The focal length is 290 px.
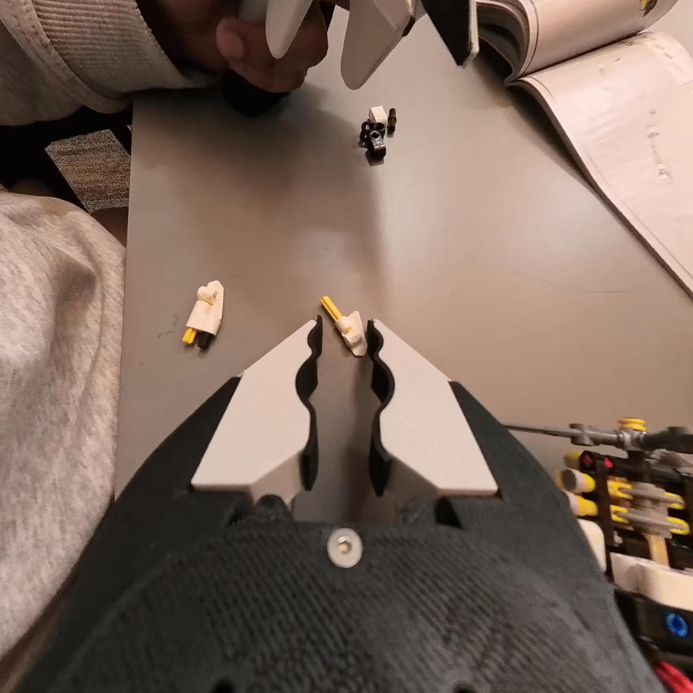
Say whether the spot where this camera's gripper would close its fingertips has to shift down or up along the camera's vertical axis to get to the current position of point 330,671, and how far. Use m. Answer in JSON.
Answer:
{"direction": "down", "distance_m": 0.057}

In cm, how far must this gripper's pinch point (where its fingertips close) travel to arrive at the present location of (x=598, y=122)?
22.4

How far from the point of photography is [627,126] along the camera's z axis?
19.9 cm

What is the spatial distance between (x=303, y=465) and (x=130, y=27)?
24.3 centimetres

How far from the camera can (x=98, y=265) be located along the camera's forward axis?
0.179 metres

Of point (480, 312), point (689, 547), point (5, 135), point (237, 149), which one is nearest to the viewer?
point (689, 547)

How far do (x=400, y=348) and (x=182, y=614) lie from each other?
88mm

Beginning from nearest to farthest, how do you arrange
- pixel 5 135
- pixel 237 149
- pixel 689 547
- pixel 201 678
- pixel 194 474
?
pixel 201 678 < pixel 194 474 < pixel 689 547 < pixel 237 149 < pixel 5 135

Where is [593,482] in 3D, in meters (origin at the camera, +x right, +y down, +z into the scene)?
(0.089, 0.049, 0.105)

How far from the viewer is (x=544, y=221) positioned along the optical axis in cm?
18.2

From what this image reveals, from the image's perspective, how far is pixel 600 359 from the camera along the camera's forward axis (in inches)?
6.24

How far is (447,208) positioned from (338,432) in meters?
0.150

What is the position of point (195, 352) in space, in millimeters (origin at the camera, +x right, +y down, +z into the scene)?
(-78, 3, 150)

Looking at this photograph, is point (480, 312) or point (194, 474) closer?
point (194, 474)

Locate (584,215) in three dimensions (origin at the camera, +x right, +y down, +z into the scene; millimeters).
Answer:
(151, -83, 185)

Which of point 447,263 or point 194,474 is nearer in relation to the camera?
point 194,474

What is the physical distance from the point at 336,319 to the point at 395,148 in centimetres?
12.8

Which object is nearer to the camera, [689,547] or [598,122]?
[689,547]

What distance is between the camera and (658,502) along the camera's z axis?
0.332ft

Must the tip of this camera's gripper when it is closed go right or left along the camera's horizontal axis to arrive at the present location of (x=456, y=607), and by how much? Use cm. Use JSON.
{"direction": "right", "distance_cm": 1.6}

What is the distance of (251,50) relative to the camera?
0.153 metres

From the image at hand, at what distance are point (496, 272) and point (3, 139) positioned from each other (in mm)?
398

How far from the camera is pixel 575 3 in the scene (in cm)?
18.5

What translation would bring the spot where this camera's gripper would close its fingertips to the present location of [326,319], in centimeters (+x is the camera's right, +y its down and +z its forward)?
(-1.1, 0.0, 0.6)

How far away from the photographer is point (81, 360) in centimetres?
15.1

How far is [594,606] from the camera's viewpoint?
0.153ft

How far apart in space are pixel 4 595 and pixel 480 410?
18.5cm
